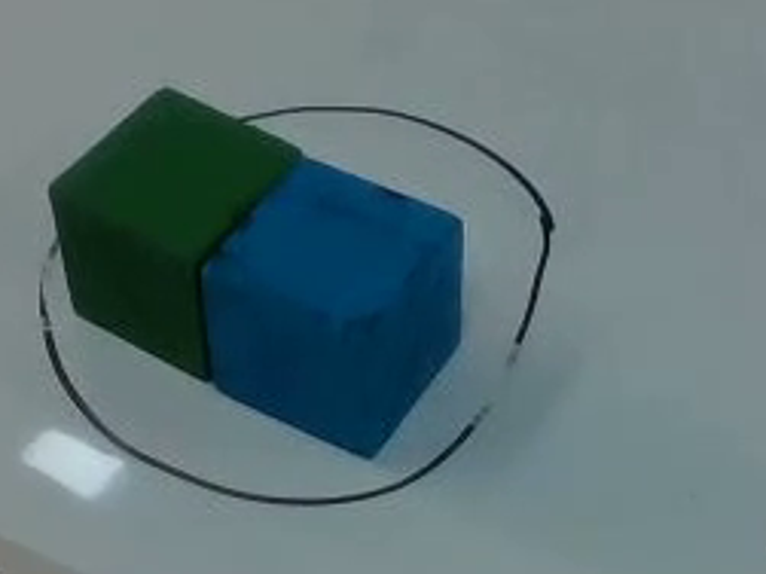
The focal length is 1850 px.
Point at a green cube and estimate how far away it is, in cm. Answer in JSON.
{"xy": [181, 172], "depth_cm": 48.9}
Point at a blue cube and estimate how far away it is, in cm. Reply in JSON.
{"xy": [337, 282], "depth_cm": 45.9}
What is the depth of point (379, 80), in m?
0.591
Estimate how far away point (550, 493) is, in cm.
48.0
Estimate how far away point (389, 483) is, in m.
0.483
